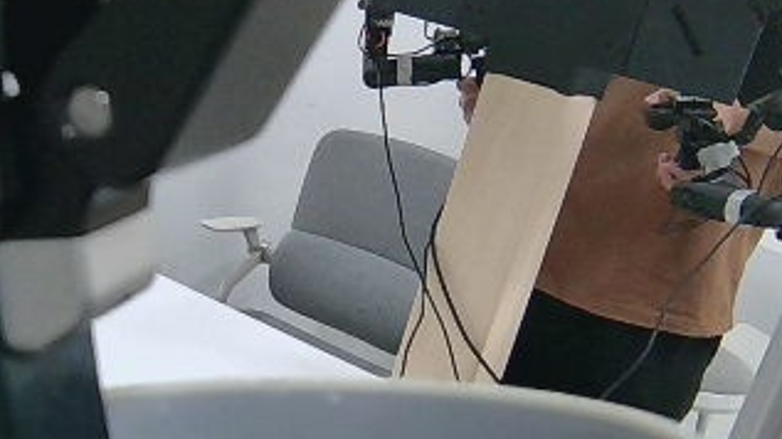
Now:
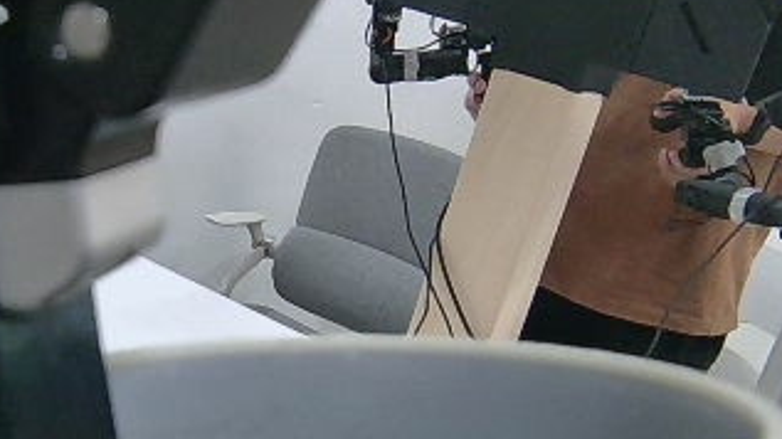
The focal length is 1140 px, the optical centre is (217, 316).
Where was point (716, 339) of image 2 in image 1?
[712, 339]
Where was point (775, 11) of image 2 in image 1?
[767, 13]
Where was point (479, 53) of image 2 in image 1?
[472, 57]
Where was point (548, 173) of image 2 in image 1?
[542, 177]
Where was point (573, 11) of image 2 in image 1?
[565, 14]
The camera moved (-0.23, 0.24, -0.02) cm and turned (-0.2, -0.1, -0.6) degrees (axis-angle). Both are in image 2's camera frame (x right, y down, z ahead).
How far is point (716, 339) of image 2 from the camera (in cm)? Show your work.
Match in image 1: (712, 339)
Lens distortion: small
Without the rotation = (712, 339) rotated by (0.2, 0.1, 0.6) degrees = (714, 340)
Shift in x = 714 − 716 = -2 px, too small to triangulate
Estimated depth ≈ 160.1 cm
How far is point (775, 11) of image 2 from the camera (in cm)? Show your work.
Match in image 1: (767, 13)
Lens distortion: small
Without the rotation = (767, 13) rotated by (0.2, 0.1, 0.6) degrees = (773, 14)
Shift in y = 14 − 11 = 3 px, too small to triangulate
Estimated depth ≈ 104.5 cm
